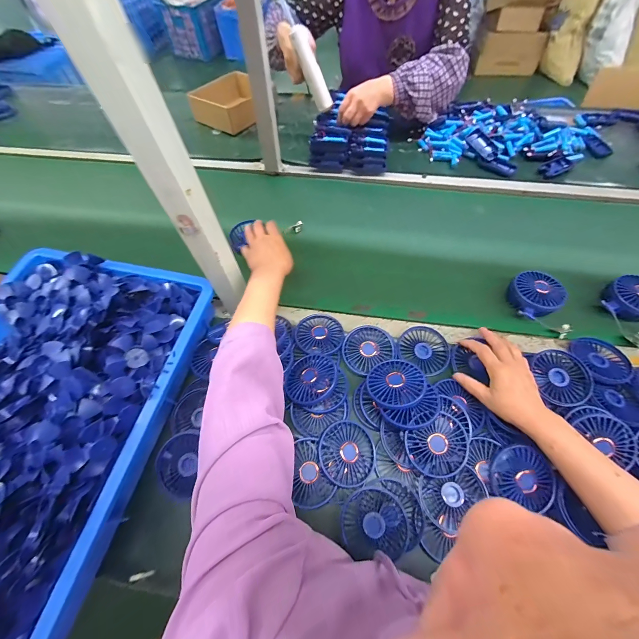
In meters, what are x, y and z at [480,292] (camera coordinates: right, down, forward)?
(0.348, -0.059, 0.632)

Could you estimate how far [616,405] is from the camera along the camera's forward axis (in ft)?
1.472

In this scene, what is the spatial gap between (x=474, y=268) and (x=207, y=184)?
0.668 meters

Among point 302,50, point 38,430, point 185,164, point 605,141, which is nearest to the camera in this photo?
point 185,164

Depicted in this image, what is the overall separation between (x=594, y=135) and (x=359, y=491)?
1.060m

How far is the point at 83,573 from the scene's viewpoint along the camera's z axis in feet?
1.120

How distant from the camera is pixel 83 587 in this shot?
1.155 ft

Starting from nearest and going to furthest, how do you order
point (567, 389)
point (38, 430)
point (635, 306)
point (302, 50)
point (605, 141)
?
point (38, 430) < point (567, 389) < point (635, 306) < point (302, 50) < point (605, 141)

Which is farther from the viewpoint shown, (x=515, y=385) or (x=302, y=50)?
(x=302, y=50)

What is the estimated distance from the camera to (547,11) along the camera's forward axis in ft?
5.901

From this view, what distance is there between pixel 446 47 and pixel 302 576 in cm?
99.0

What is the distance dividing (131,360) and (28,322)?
197mm

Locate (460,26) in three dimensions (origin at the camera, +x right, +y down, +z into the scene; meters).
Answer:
(0.332, -0.689, 0.688)

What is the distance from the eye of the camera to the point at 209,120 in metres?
0.844

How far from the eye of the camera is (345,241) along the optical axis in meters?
0.687

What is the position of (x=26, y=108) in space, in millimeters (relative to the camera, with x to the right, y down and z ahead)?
(-983, -708, 980)

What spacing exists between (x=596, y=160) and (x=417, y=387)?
80.5cm

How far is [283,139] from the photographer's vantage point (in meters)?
0.830

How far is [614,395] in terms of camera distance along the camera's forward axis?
1.497 feet

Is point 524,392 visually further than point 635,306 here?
No

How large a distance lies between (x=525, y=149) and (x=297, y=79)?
609 mm

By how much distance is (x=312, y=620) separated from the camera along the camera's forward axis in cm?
17.2
